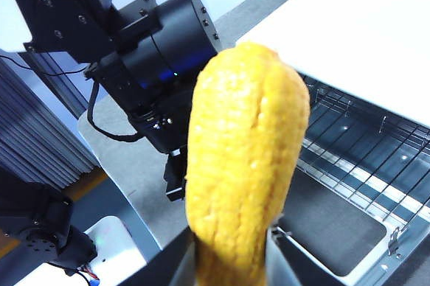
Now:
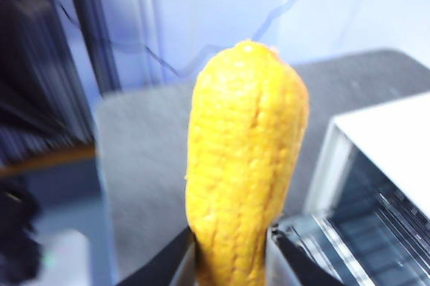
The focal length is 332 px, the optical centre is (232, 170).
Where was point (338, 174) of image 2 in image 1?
hidden
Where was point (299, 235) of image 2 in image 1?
hidden
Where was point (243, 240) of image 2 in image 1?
moved
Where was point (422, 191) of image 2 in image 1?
[306, 61]
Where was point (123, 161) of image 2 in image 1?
[119, 154]
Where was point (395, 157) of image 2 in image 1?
[285, 48]
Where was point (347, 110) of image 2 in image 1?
hidden
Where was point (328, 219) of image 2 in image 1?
hidden
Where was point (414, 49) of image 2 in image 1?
out of view
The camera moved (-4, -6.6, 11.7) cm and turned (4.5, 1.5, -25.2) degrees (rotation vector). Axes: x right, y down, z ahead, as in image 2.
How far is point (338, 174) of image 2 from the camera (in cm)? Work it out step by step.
Same point in image 1: hidden, so can't triangulate
Depth by eye ~ 36.4 cm
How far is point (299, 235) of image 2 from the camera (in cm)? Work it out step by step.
Same point in image 1: hidden, so can't triangulate
Depth by eye ~ 47.4 cm
